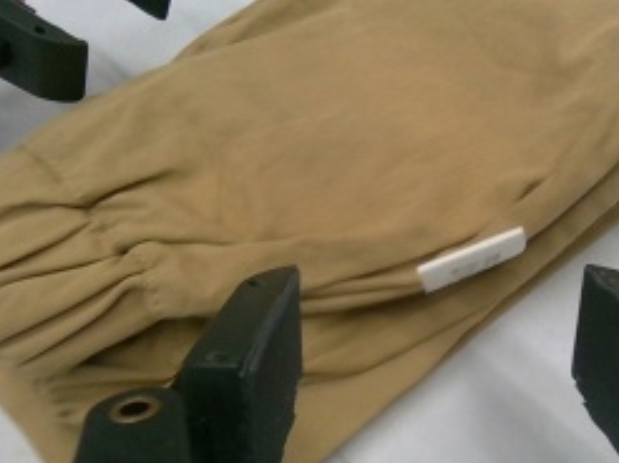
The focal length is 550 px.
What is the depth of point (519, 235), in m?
0.128
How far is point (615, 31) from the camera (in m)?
0.160
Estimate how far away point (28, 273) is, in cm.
12.7
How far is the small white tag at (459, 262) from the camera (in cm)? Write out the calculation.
Real span ≈ 2.7 cm
Edge pixels: (421, 279), (526, 235)
Span in the image = √((526 − 421)² + (279 − 235)²) = 114 px
Depth = focal length × real span / span in the image = 550 × 2.7 / 114 = 13.0 cm
